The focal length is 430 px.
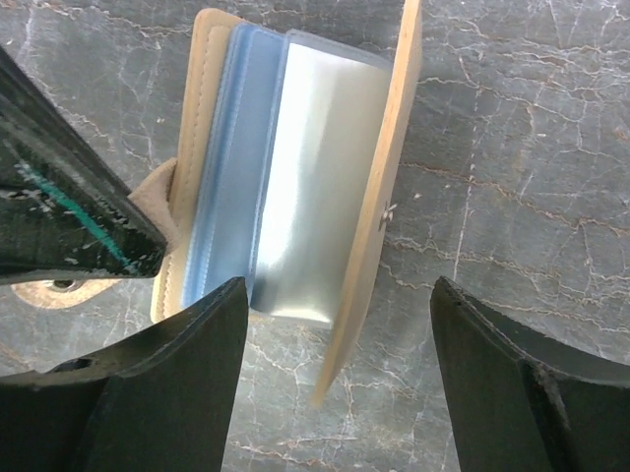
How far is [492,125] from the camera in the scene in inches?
6.51

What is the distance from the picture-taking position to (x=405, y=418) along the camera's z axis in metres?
0.180

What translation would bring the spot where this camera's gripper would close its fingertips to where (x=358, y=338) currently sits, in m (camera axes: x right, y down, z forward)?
(0.011, 0.027, 0.033)

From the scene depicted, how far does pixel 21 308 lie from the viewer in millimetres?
222

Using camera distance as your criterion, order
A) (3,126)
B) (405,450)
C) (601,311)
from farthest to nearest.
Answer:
(405,450) > (601,311) > (3,126)

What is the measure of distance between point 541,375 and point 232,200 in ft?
0.331

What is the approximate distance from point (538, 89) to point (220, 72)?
0.396 feet

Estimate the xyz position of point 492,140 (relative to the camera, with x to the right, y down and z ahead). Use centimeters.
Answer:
(7.1, -3.8, 16.6)

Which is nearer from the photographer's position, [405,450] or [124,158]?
[405,450]

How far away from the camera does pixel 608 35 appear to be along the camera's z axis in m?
0.154

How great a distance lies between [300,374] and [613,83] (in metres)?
0.174

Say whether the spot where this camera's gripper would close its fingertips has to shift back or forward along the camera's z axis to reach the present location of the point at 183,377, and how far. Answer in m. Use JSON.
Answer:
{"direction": "back", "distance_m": 0.060}

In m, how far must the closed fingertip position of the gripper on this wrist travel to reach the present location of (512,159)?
0.086

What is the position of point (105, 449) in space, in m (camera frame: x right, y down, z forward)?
(-0.030, 0.031, 0.063)

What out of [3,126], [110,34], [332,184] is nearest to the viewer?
[3,126]

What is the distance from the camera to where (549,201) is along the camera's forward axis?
162 millimetres

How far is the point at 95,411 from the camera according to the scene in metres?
0.059

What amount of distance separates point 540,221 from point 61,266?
162mm

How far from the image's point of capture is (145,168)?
0.662 feet

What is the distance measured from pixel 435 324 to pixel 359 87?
8.0 centimetres

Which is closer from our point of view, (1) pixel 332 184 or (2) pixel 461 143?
(1) pixel 332 184

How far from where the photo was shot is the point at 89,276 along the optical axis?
11.3 centimetres

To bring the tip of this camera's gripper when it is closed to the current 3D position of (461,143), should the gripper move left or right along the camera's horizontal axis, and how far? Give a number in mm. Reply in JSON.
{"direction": "right", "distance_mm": 51}

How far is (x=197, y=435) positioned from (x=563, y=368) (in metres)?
0.078

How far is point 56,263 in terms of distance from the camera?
0.352 feet

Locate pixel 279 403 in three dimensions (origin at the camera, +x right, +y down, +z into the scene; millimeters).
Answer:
(-16, 76, 193)

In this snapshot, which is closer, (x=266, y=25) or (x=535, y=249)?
(x=535, y=249)
